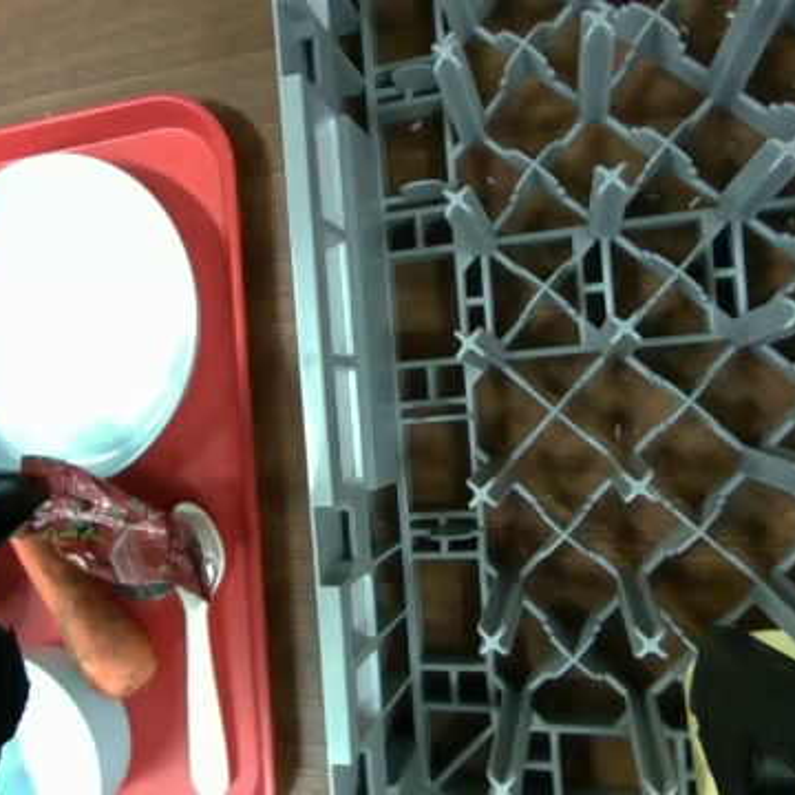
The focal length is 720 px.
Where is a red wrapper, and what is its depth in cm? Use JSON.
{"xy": [118, 537], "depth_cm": 35.5}
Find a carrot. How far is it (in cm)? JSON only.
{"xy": [107, 641], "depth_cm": 36.8}
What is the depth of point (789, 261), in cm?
29.7
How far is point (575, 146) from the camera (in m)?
0.322
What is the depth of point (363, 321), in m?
0.306
